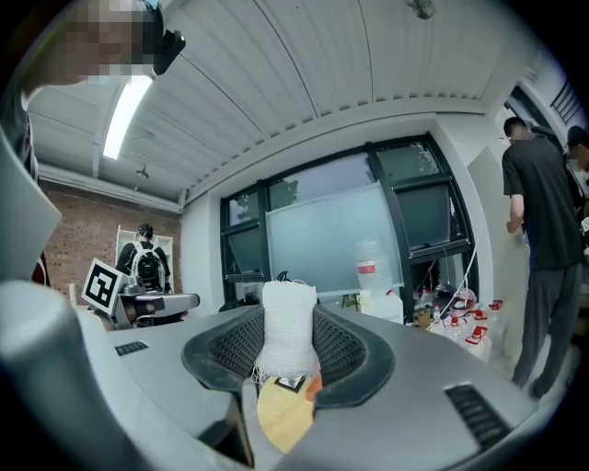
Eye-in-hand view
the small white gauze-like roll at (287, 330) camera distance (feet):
0.3
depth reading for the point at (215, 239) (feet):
7.4
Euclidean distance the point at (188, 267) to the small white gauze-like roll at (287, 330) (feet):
9.9
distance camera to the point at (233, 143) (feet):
5.3
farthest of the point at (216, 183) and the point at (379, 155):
point at (216, 183)
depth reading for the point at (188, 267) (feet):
7.6
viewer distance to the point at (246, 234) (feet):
7.2
